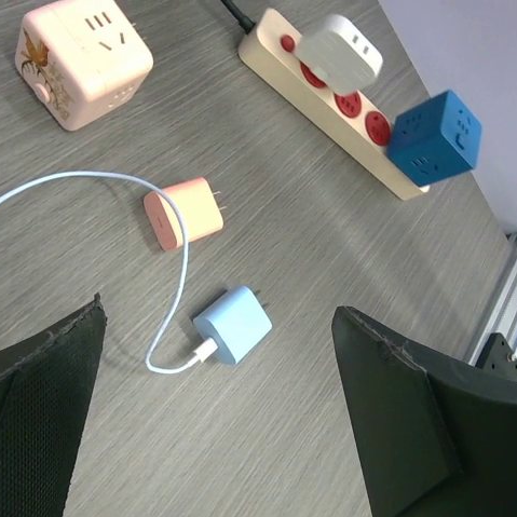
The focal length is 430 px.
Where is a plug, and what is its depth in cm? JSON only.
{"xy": [83, 59], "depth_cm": 24.1}
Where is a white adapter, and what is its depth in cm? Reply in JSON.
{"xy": [332, 49], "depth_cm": 34.6}
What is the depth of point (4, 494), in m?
0.08
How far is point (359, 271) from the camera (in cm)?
42.1
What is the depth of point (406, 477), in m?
0.09
